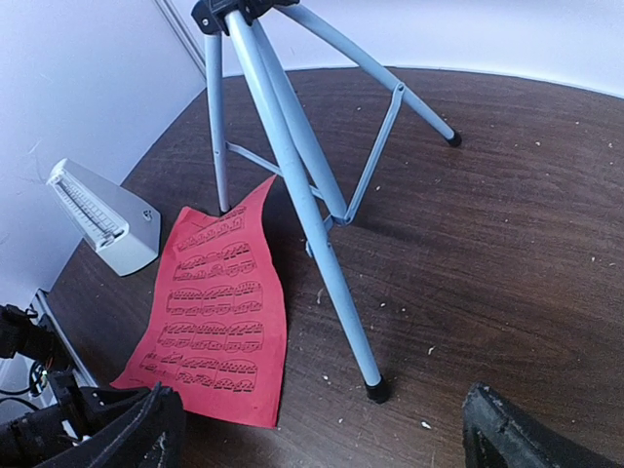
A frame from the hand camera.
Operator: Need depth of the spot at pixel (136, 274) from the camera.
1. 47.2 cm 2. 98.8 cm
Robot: 1. 47.2 cm
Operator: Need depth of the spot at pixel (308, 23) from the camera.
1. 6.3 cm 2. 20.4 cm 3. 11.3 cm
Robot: 2. 20.4 cm
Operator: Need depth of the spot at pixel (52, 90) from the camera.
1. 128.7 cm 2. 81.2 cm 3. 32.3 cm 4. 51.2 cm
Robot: 4. 51.2 cm
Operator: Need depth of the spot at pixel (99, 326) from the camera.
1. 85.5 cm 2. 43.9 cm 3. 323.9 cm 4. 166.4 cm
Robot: 2. 43.9 cm
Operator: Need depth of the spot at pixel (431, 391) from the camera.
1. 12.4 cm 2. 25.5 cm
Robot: 2. 25.5 cm
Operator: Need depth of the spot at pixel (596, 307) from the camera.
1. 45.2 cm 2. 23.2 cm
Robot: 2. 23.2 cm
